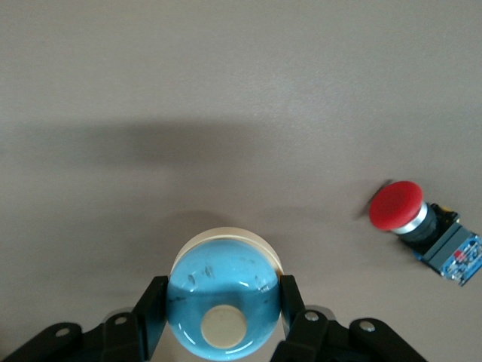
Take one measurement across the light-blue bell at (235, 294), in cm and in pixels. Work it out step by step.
True span: about 5.5 cm
Opposite edges: (166, 292), (280, 296)
Span in pixels = sqrt((280 - 166)^2 + (296 - 292)^2) = 114 px
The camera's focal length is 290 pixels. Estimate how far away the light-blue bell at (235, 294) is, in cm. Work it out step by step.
Distance from the camera = focal length * true span / span in pixels = 290 * 5.5 / 114 = 14.0 cm
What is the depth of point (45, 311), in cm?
22.1
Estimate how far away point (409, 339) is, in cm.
23.7
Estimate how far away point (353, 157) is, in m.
0.20
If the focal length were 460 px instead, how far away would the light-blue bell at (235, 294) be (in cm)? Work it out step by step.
Distance from the camera = focal length * true span / span in pixels = 460 * 5.5 / 114 = 22.2 cm
